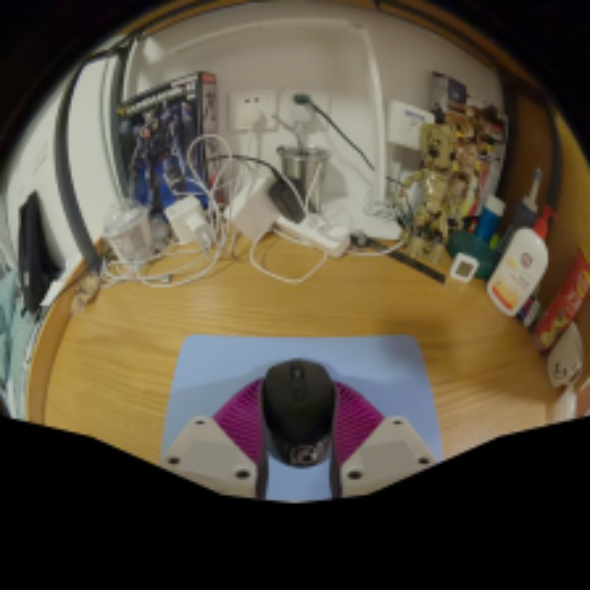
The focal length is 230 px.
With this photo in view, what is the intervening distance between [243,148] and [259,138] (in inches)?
1.50

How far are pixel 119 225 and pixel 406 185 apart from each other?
480mm

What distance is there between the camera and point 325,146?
37.6 centimetres

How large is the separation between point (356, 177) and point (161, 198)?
39.6 centimetres

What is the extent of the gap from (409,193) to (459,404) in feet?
1.203

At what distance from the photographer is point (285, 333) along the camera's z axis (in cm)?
24.9

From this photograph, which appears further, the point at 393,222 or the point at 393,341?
the point at 393,222

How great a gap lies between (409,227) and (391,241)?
0.043 meters

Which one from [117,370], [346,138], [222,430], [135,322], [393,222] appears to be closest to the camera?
[222,430]

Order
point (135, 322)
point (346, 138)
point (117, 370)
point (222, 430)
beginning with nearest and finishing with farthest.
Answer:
1. point (222, 430)
2. point (117, 370)
3. point (135, 322)
4. point (346, 138)

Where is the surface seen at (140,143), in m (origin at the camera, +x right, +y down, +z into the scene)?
(-0.282, -0.274, 0.272)

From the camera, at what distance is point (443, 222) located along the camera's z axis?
0.312 meters

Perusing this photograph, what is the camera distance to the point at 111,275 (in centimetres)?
29.9

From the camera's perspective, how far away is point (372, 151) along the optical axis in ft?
1.230

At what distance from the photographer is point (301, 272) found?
31.7 cm

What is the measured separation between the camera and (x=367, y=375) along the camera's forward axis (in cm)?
21.3

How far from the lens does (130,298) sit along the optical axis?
27.8 centimetres

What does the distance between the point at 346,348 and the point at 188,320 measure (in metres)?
0.186

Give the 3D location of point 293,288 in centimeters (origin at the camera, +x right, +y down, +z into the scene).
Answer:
(-0.2, -0.7, 29.5)

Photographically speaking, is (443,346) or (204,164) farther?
(204,164)

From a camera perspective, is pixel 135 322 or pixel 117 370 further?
pixel 135 322

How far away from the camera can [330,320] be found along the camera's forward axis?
0.860ft

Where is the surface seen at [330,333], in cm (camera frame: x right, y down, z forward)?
(3.8, 4.3, 25.0)
